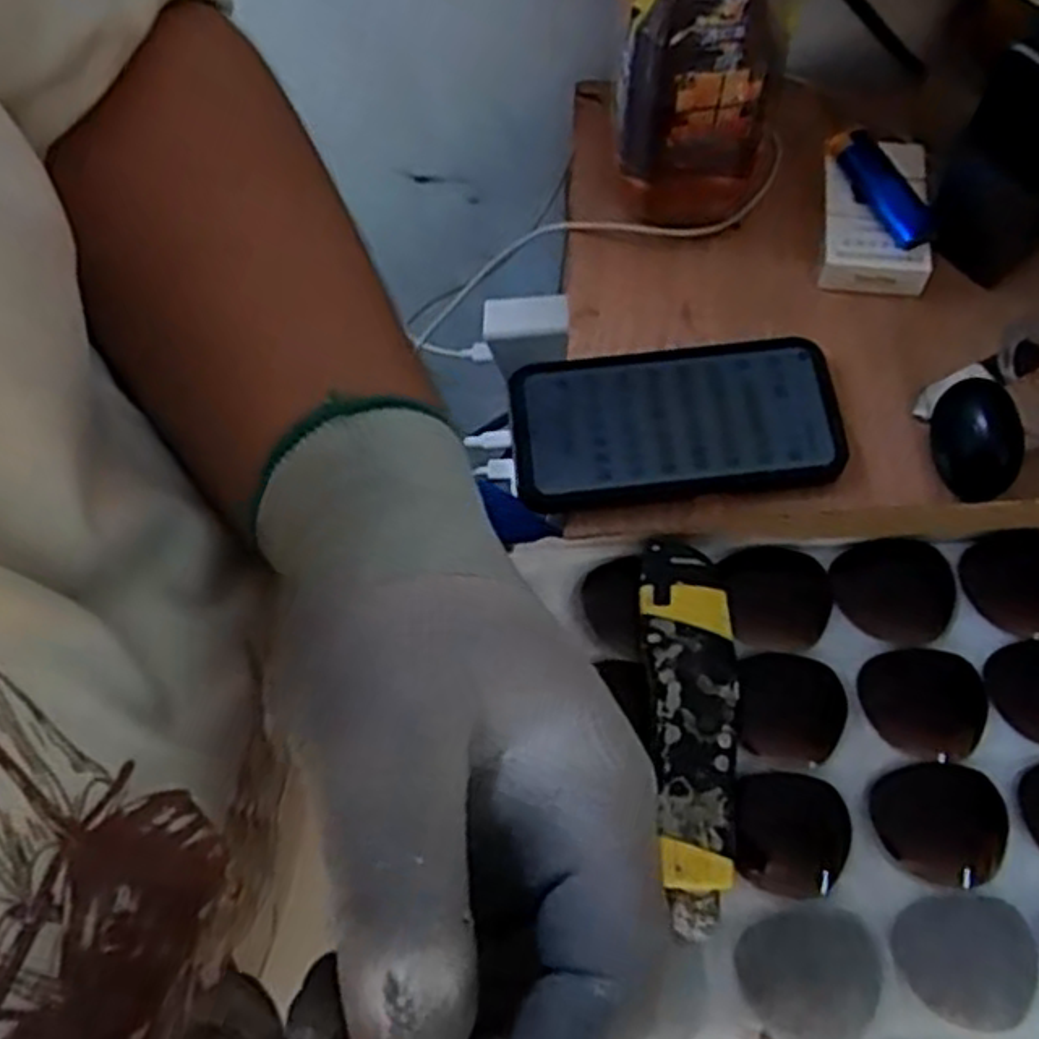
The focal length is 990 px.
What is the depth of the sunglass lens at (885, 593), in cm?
45.9
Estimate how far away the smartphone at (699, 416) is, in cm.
50.9
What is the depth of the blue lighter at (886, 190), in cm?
55.0
